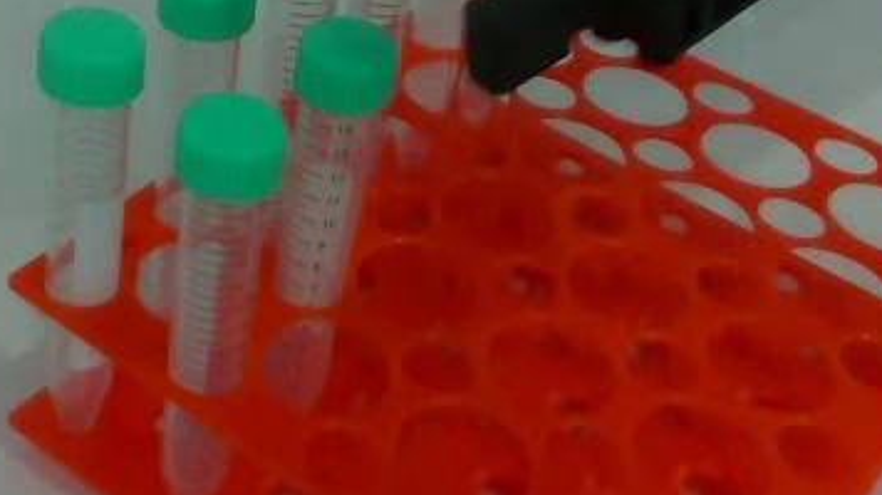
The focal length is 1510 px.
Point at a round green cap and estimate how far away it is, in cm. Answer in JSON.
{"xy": [92, 48], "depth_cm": 27.5}
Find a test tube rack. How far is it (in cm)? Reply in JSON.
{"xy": [655, 315], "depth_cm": 36.3}
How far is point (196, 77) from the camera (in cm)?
31.1
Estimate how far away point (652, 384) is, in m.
0.340
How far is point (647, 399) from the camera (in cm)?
33.0
